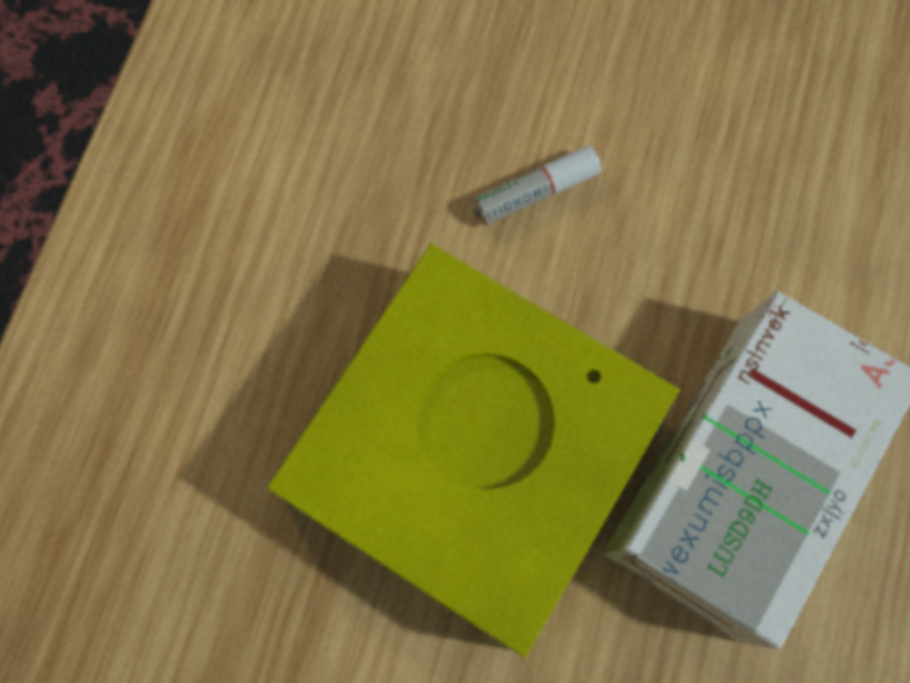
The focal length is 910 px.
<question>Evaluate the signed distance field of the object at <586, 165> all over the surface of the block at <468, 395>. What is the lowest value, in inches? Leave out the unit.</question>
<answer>1.0</answer>
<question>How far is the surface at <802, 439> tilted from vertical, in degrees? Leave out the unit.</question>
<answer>90</answer>
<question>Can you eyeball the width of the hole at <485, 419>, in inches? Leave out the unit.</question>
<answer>1.6</answer>
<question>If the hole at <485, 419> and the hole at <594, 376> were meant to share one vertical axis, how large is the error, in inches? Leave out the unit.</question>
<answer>1.3</answer>
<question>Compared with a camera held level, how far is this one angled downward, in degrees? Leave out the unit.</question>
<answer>75</answer>
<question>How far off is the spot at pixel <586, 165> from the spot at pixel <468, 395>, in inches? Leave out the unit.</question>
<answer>3.7</answer>
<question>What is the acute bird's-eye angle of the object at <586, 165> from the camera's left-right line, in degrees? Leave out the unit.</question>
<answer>27</answer>
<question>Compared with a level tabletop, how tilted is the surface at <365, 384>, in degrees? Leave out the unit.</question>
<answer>0</answer>
